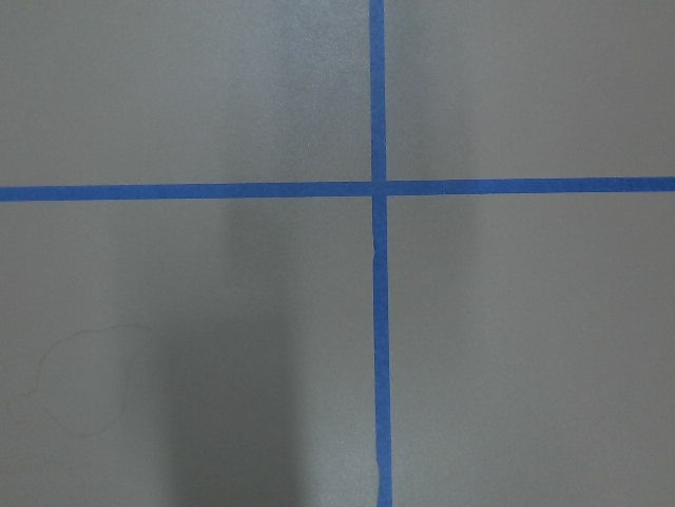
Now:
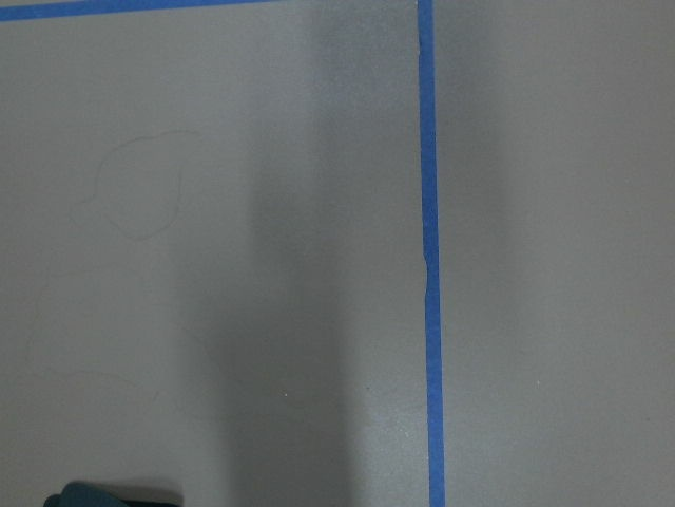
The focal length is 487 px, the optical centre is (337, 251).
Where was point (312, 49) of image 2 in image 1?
[268, 246]
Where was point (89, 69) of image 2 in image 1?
[35, 256]
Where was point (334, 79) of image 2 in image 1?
[289, 278]
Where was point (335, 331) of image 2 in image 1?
out of view
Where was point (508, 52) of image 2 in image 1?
[458, 258]
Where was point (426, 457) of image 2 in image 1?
out of view
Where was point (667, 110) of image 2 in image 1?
[606, 319]
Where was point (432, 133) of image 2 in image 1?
[385, 335]
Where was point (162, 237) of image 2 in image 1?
[106, 434]
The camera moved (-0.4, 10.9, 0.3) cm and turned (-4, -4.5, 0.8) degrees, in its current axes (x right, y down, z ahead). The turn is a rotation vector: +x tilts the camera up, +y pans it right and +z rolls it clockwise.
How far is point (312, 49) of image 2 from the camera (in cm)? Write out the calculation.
Same point in image 1: (268, 246)
Lens distortion: small
Corrected for the turn = (268, 246) rotated by (4, 4.5, -0.8) degrees = (306, 213)
Shift in y = 213 − 49 = 164 px
Pixels from centre = 213 − 251 = -38 px
Depth = (focal length × move down − pixels from centre × move ahead) / shift = (487 × 10.9 − (-38) × 0.3) / 164 = (5308.3 − (-11.4)) / 164 = 5319.7 / 164 = 32.4 cm
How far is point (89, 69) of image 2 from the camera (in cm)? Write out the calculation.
Same point in image 1: (35, 256)
Lens distortion: small
Corrected for the turn = (35, 256) rotated by (4, 4.5, -0.8) degrees = (85, 226)
Shift in y = 226 − 69 = 157 px
Pixels from centre = 226 − 251 = -25 px
Depth = (focal length × move down − pixels from centre × move ahead) / shift = (487 × 10.9 − (-25) × 0.3) / 157 = (5308.3 − (-7.5)) / 157 = 5315.8 / 157 = 33.9 cm
